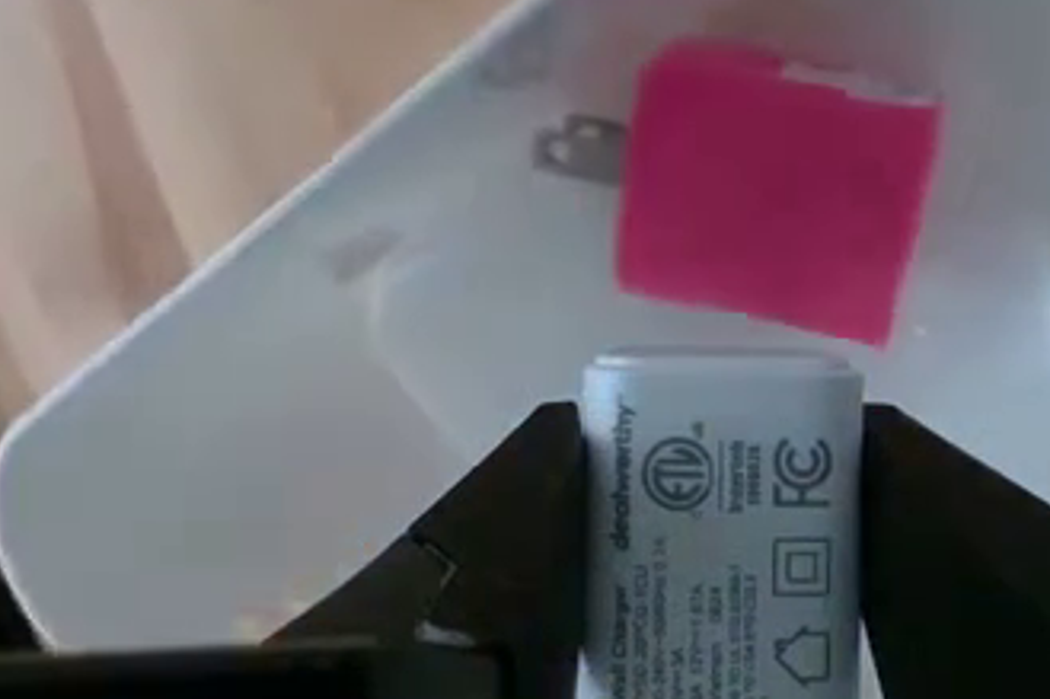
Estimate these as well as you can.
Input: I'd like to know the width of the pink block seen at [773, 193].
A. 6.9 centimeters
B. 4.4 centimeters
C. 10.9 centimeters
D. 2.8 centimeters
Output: B
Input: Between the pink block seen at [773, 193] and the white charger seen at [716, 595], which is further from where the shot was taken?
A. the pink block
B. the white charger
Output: A
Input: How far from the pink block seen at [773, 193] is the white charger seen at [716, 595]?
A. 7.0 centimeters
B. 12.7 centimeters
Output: A
